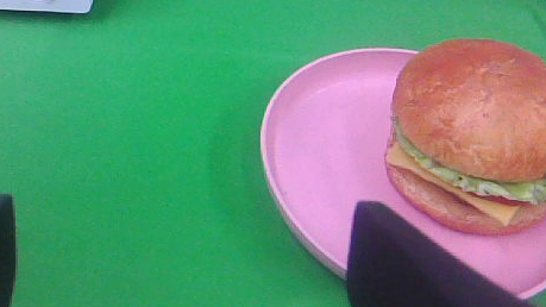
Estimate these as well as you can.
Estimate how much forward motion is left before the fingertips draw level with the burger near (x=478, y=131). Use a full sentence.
The forward offset of the burger near (x=478, y=131) from the gripper's fingertips along the gripper's axis is 21 cm.
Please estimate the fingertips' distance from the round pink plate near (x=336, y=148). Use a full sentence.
The distance from the fingertips to the round pink plate near (x=336, y=148) is 33 cm.
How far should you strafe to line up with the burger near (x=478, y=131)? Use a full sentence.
Taken left-right from the claw, the burger near (x=478, y=131) is located 17 cm right.
